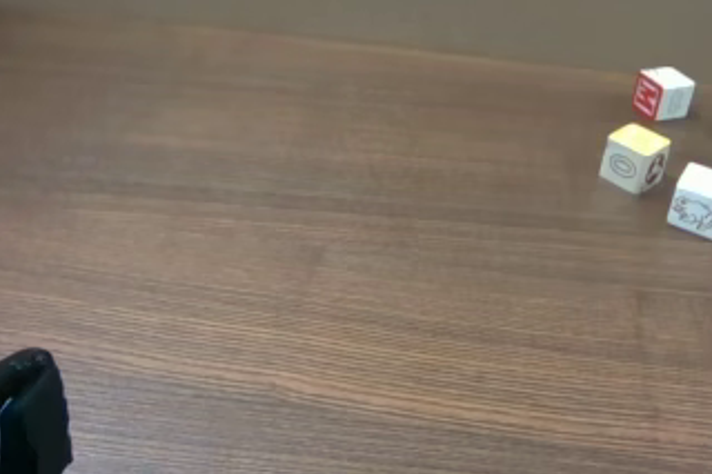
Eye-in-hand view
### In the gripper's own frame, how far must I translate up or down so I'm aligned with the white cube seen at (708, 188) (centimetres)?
13.8 down

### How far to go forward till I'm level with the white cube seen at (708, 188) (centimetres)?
28.5

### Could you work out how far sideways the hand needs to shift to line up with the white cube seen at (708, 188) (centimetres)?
16.5 right

